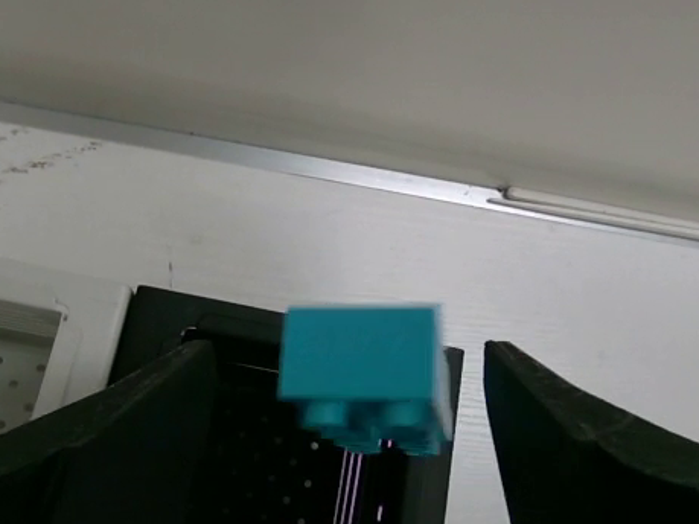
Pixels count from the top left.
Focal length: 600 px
Question: What's the camera depth reading for the surface at (262, 250) in inches? Digits only.
Answer: 12.8

Question: Order the surface at (660, 271) and the surface at (401, 81) by distance to the camera: which is closest?
Answer: surface at (401, 81)

Question: Is the separation between the surface at (14, 137) and the camera under 30 in?
Answer: Yes.

Question: Along the viewing direction, how far away is the surface at (510, 390) in inches? Digits only.
Answer: 4.7

Question: The surface at (284, 131) is how far from the camera in inches? Digits only.
Answer: 13.8

Question: Camera distance of the surface at (695, 15) in inches? Digits only.
Answer: 9.1

